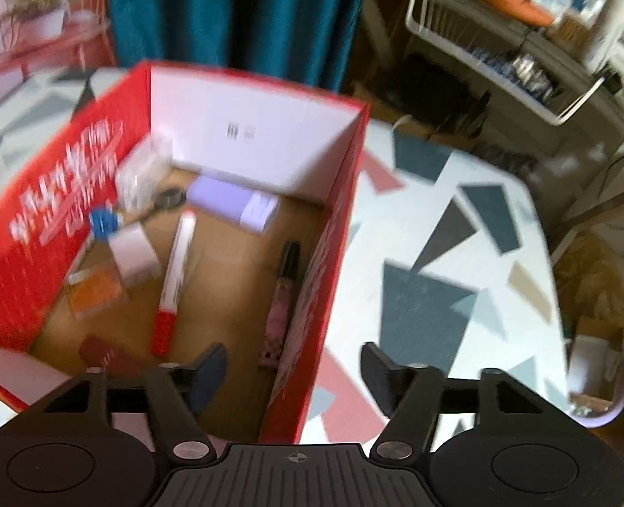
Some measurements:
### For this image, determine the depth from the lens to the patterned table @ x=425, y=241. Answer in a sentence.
It's about 37.7 cm away.

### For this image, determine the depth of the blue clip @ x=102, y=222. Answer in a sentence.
The camera is 26.4 cm from the blue clip @ x=102, y=222.

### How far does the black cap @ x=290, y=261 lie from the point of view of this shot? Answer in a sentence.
I'd estimate 29.7 cm.

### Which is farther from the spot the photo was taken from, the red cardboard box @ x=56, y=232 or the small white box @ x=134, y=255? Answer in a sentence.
I think the small white box.

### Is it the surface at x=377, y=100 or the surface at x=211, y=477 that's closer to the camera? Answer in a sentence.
The surface at x=211, y=477 is nearer.

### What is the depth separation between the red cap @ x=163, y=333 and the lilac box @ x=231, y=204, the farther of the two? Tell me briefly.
About 7.0 cm.

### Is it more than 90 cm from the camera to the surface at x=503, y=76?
No

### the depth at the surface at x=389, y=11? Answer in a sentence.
The camera is 70.2 cm from the surface at x=389, y=11.

